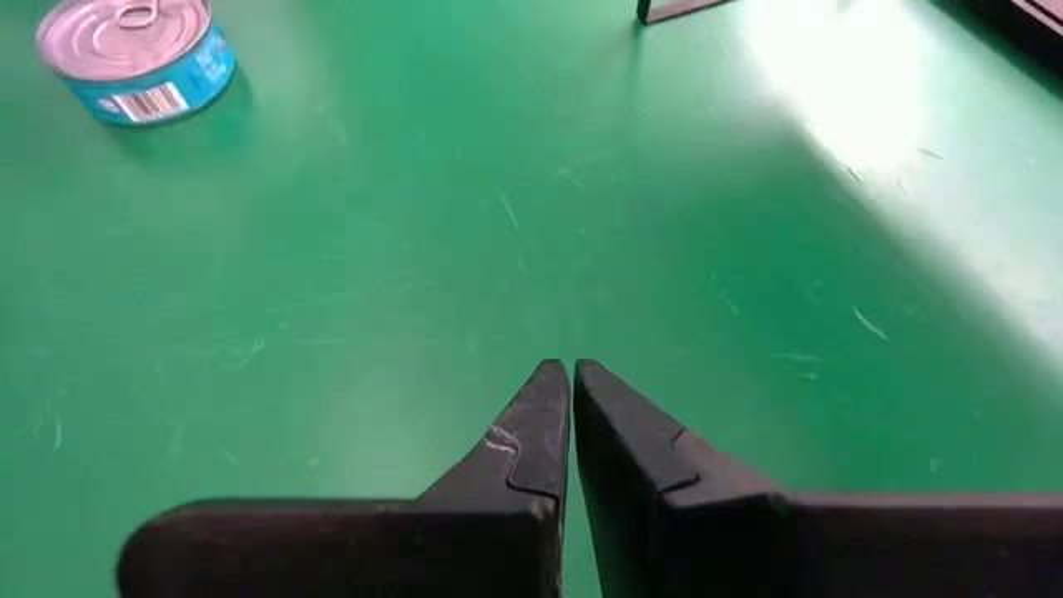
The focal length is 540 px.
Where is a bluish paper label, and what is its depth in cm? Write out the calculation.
Pixel: (153, 100)
Opposite edges: (89, 110), (232, 57)
Size in pixels = sqrt((232 - 89)**2 + (110 - 57)**2) = 153 px
Physical size ~ 7.7 cm
Depth = focal length * physical size / size in pixels = 540 * 7.7 / 153 = 27.2 cm
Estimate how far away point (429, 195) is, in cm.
27.2
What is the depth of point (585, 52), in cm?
32.8
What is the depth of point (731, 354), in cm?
23.3
